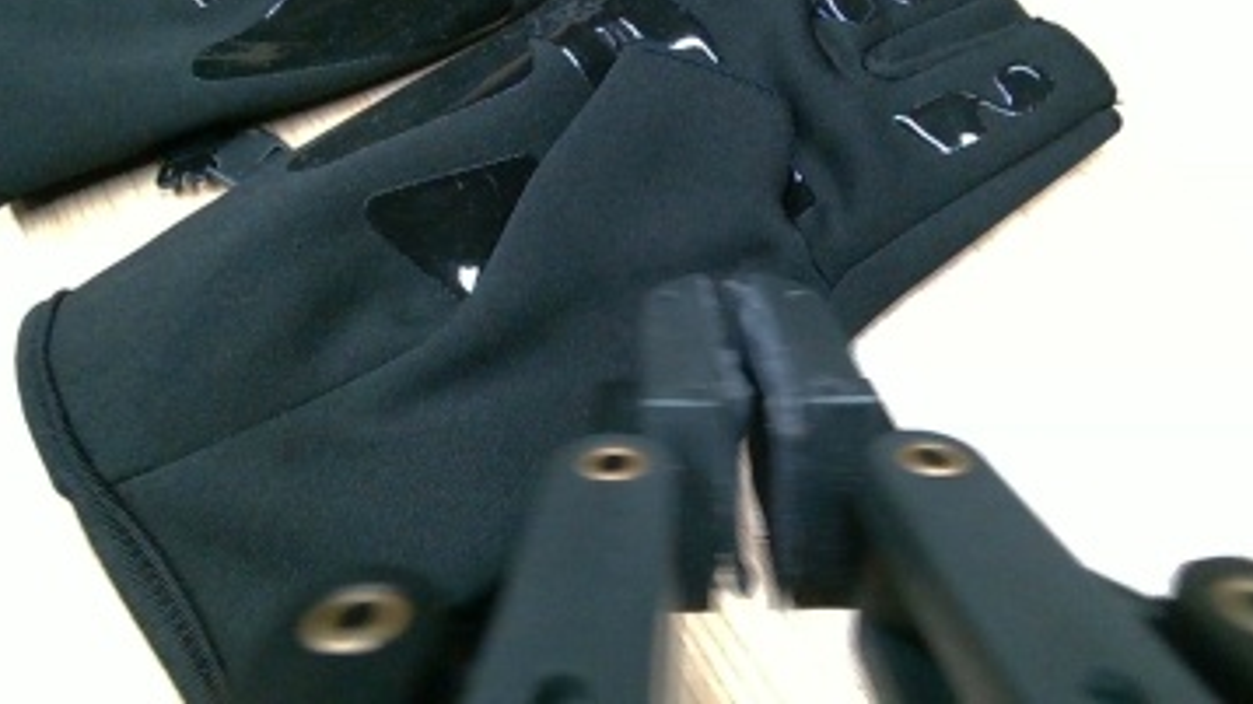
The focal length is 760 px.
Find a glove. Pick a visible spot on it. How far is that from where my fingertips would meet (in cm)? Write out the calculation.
Where the fingertips would meet: pixel (724, 327), depth ≈ 11.2 cm
Glove: pixel (313, 383), depth ≈ 12.7 cm
Forward = object depth − fingertip depth = 12.7 − 11.2 = 1.5 cm
Right of the fingertips ≈ -6.7 cm
Down from the fingertips ≈ 1.0 cm
Total distance = √(forward² + right² + down²) = √(1.5² + (-6.7)² + 1.0²) = 6.9 cm
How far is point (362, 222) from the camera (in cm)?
14.1
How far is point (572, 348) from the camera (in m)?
0.134
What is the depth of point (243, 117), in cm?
16.8
